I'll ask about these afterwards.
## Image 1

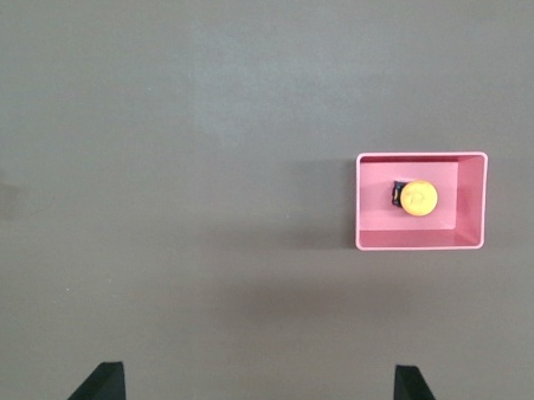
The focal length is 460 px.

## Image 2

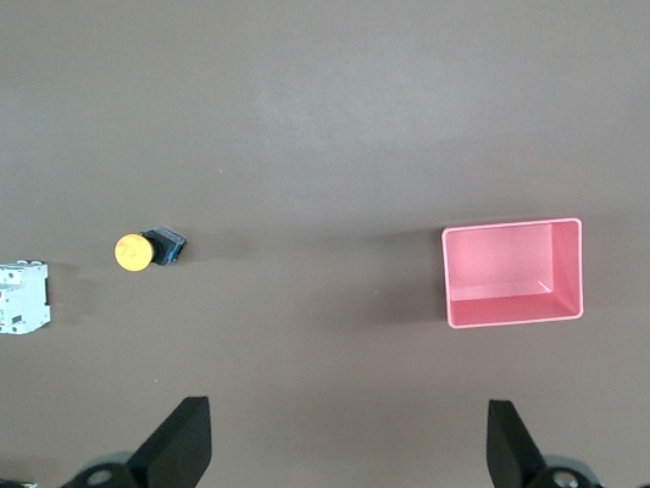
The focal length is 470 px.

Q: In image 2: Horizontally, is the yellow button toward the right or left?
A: left
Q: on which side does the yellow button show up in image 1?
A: right
